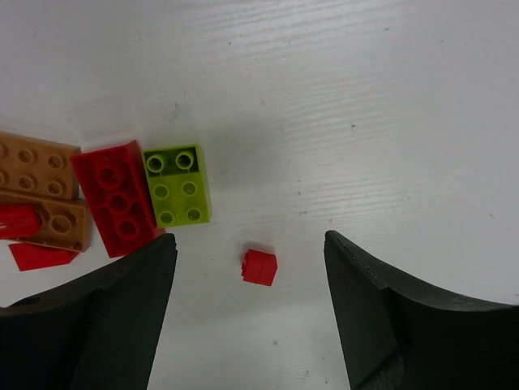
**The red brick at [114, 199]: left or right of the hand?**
Left, no doubt.

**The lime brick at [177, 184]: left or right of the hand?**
Left, no doubt.

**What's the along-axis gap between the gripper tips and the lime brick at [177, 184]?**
Something like 41 mm.

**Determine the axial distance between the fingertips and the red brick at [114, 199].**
The red brick at [114, 199] is 36 mm ahead.

